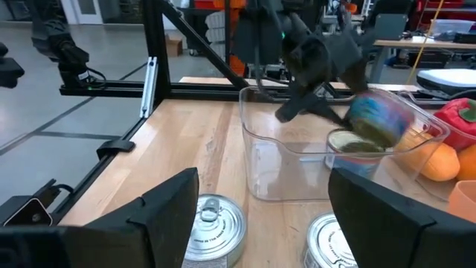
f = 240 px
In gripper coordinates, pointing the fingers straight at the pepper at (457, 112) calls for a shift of 31 cm to the right and 4 cm down.
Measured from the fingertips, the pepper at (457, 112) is 39 cm away.
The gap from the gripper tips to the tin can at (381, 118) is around 28 cm.
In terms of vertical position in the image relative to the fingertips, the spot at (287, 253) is further down.
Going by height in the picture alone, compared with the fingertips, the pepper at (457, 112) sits higher.
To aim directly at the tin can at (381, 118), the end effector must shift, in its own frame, down.
